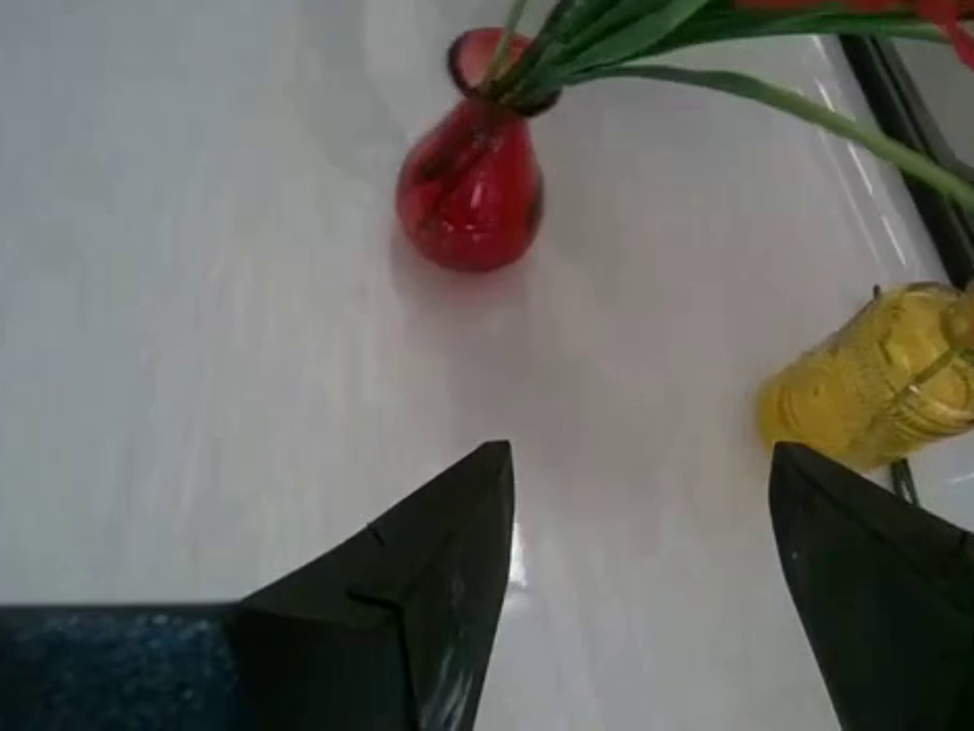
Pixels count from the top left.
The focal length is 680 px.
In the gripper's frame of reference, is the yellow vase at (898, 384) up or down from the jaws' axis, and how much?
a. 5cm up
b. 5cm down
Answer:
b
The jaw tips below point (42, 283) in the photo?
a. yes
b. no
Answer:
a
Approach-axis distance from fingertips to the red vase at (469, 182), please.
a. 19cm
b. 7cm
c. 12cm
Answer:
a
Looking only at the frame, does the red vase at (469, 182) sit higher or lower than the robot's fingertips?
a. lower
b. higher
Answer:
b
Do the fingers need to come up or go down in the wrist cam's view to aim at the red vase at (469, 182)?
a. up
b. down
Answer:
a
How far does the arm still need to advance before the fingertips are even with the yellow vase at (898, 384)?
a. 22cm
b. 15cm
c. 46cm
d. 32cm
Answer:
b
